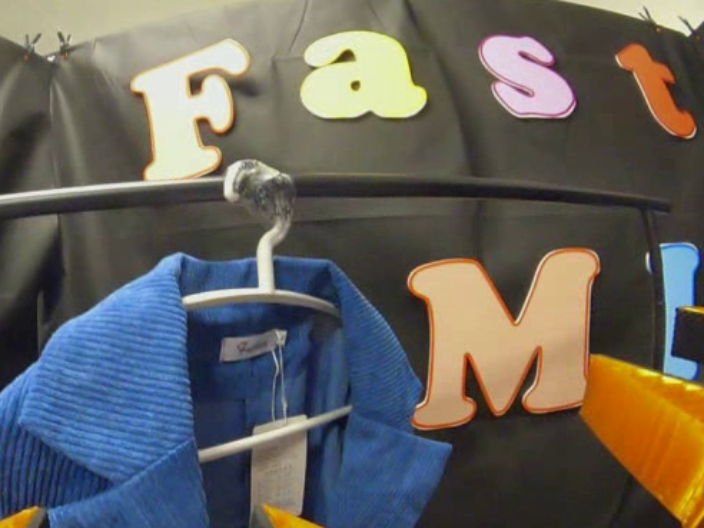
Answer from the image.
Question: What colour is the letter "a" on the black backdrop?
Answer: The letter "a" is yellow.

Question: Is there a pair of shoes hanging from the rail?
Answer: No, there are no shoes hanging from the rail.

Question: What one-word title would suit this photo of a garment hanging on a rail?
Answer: Clothing

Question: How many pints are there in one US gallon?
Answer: Eight pints

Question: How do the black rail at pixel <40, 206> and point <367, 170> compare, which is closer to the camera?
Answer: the black rail at pixel <40, 206>

